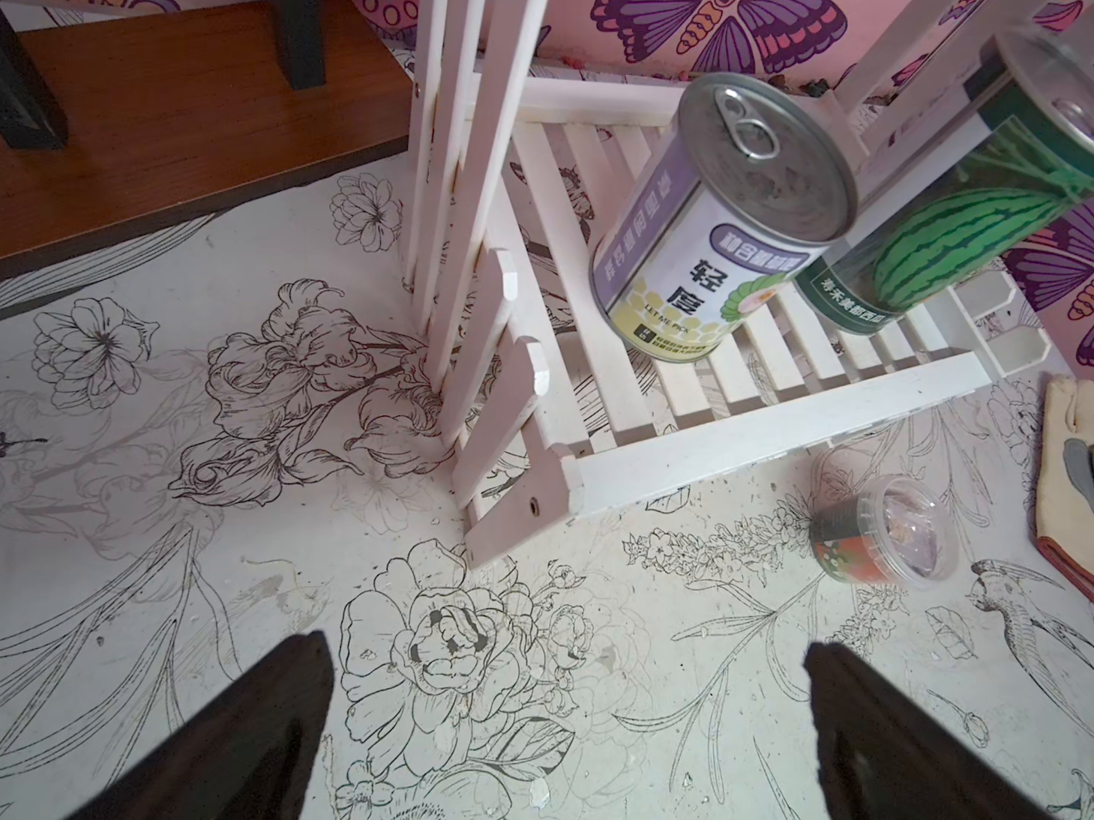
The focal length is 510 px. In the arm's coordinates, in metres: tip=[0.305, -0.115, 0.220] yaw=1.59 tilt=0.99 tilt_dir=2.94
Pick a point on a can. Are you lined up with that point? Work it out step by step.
Can: pixel (744, 197)
Spot straight below the gripper: (445, 665)
Offset right in the picture ~ 0.060 m
Offset up in the picture ~ 0.128 m
Picture right, in the arm's axes = (cos(yaw), sin(yaw)) = (cos(1.59), sin(1.59)) = (-0.019, 1.000)
Picture up, in the arm's axes = (-sin(yaw), cos(yaw)) = (-1.000, -0.019)
Move = offset right * picture right + offset up * picture up = 0.060 * (-0.019, 1.000) + 0.128 * (-1.000, -0.019) = (-0.129, 0.058) m
New position = tip + move = (0.305, -0.115) + (-0.129, 0.058) = (0.176, -0.057) m
Length of the move = sqrt((-0.129)**2 + 0.058**2) = 0.141 m
Lined up (within 0.02 m)? 0.141 >= 0.02, so no
